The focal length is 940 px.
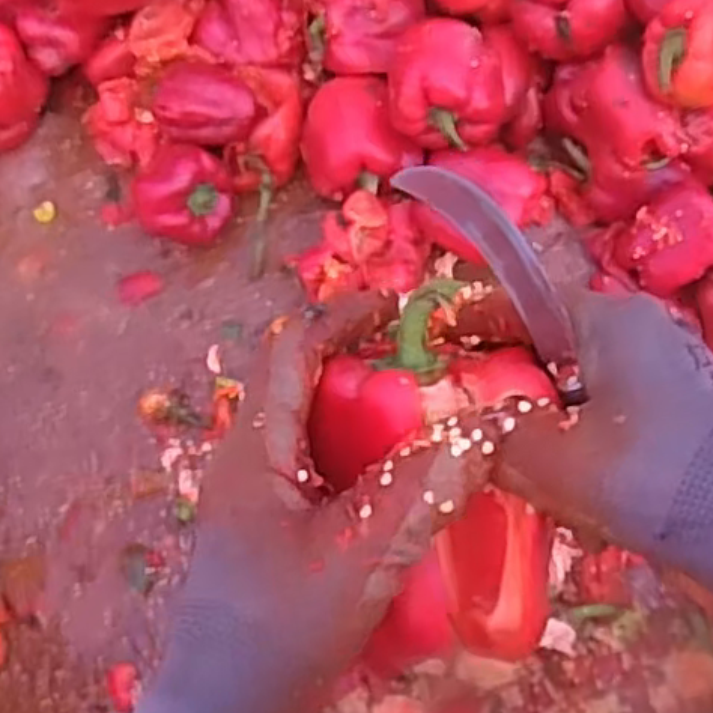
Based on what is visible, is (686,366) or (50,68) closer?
(686,366)

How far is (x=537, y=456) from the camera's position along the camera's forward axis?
0.284 m

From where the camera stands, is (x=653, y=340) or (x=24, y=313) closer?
(x=653, y=340)

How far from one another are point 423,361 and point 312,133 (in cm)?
52.6

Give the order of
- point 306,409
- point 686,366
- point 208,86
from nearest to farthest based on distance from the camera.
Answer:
point 686,366, point 306,409, point 208,86

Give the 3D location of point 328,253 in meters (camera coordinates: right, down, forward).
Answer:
(-0.023, -0.087, 0.800)

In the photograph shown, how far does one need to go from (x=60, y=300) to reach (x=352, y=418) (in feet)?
1.919

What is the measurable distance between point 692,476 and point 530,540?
0.068 meters

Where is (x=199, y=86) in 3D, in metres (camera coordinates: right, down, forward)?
(-0.127, -0.219, 0.775)

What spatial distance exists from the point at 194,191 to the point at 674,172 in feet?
1.313

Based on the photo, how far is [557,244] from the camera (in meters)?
0.823

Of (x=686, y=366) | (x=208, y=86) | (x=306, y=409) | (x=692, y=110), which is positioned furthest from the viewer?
(x=208, y=86)

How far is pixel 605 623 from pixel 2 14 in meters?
0.719

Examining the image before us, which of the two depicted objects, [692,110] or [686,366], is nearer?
[686,366]

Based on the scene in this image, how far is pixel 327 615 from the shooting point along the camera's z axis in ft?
0.905

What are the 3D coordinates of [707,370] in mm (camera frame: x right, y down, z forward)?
(109, 4, 283)

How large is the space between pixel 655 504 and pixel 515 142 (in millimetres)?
608

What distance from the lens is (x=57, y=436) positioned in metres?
0.803

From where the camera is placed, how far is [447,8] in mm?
791

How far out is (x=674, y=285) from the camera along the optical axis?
749 millimetres

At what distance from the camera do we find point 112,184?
867mm

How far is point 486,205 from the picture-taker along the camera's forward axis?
29.1cm

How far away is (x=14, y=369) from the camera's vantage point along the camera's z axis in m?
0.822
